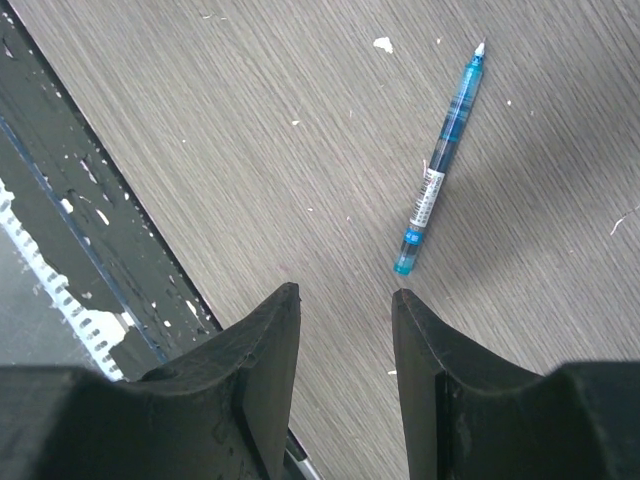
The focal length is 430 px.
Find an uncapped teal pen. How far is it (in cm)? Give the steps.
Position in the image: (442, 161)
Edge pixels: (399, 274), (483, 44)
Size in pixels = sqrt((483 - 399)**2 + (274 - 44)**2) = 245 px
True size ~ 12.0 cm
Distance = focal length * true size / size in pixels = 430 * 12.0 / 245 = 21.1 cm
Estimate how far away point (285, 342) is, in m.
0.115
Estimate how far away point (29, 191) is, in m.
0.320
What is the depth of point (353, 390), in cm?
27.9
